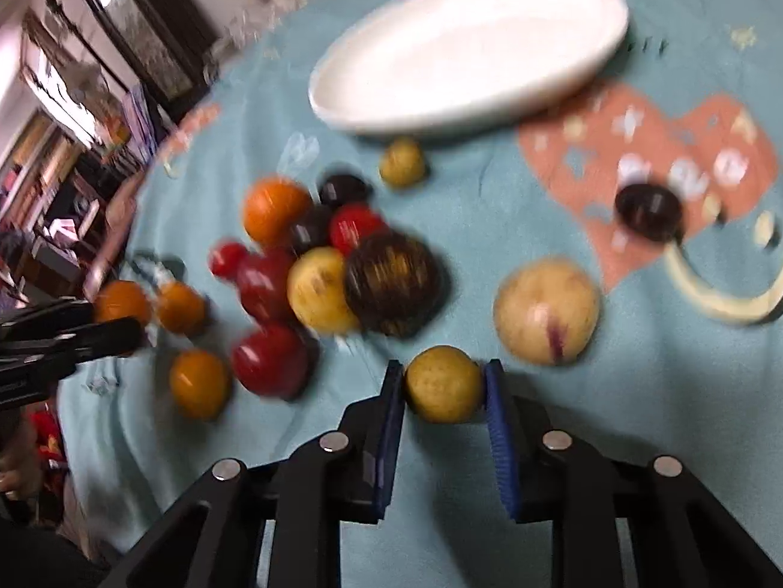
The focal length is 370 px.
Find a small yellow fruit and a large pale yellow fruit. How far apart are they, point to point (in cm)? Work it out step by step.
Small yellow fruit: at (444, 392), depth ≈ 11.0 cm
Large pale yellow fruit: at (546, 311), depth ≈ 12.8 cm
Difference in the image plane ≈ 4.3 cm
Depth difference = 12.8 − 11.0 = 1.8 cm
Total distance = √(difference in the image plane² + depth difference²) = √(4.3² + 1.8²) = 4.7 cm
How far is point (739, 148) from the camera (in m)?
0.14
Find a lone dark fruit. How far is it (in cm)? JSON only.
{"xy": [648, 209], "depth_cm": 13.8}
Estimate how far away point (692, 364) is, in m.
0.12
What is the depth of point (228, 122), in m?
0.39
